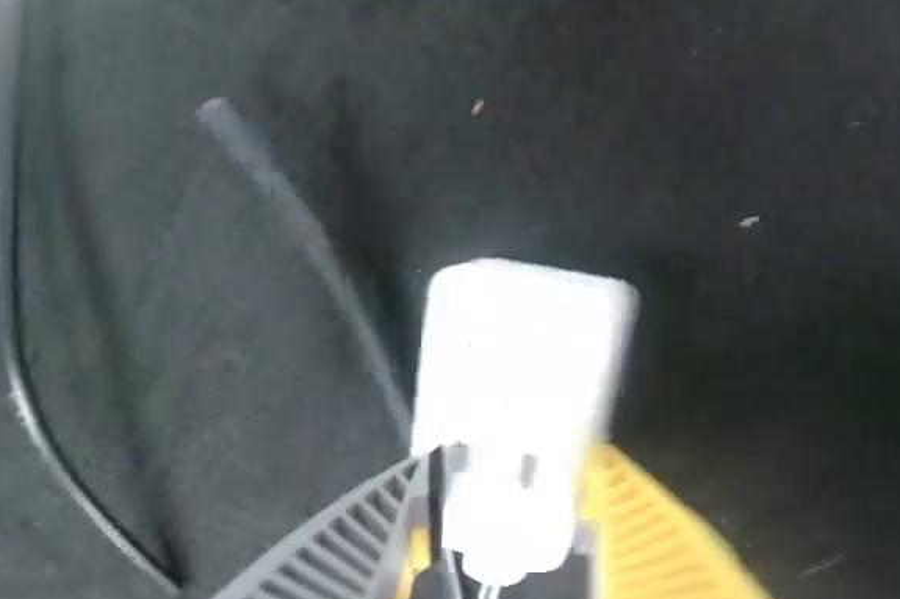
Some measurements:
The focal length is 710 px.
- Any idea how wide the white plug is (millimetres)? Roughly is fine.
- roughly 30 millimeters
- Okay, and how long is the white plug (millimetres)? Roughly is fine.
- roughly 54 millimeters
